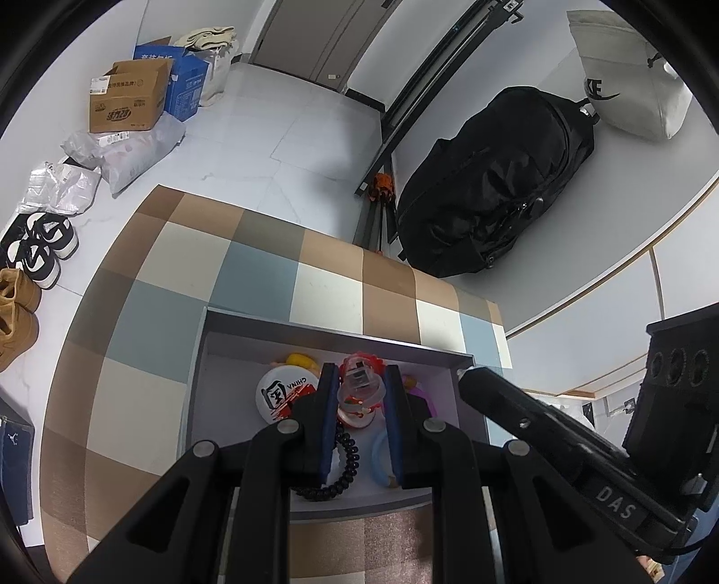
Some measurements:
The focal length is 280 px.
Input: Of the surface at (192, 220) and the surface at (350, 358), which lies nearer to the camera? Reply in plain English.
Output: The surface at (350, 358) sits closer.
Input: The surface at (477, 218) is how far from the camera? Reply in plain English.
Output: Estimated at 42.2 cm.
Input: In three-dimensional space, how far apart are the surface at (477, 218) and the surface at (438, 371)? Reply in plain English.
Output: roughly 32.2 cm
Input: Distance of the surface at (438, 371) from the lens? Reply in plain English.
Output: Looks like 21.0 cm.
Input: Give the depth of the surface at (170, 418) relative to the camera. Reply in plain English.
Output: Close to 13.1 cm.
